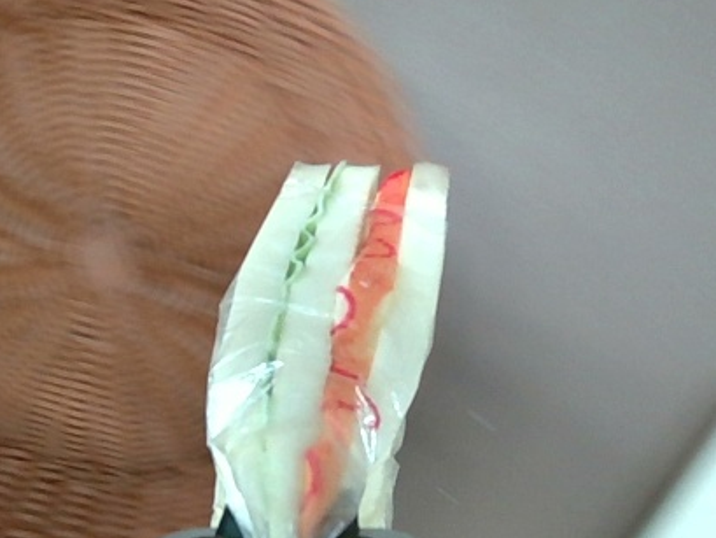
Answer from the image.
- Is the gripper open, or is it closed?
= The gripper is closed around the item it is holding, with its tips kept apart by that item.
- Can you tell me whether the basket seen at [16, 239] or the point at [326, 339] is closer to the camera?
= point at [326, 339]
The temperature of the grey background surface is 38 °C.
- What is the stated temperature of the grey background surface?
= 38 °C
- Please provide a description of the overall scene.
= A sandwich in clear wrapping, with white layers and green and orange-red fillings, is held in front of the camera at the bottom of the view. Behind it, a round, brown woven basket or tray occupies the left side, on a plain grey surface. The edge of a pale object is visible in the lower right corner.
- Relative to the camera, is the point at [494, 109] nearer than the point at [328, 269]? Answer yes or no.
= no
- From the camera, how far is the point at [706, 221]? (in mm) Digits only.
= 318
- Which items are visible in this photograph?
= A wrapped sandwich, a round brown woven basket or tray, the tips of a gripper, a grey surface and the edge of a pale object are visible.
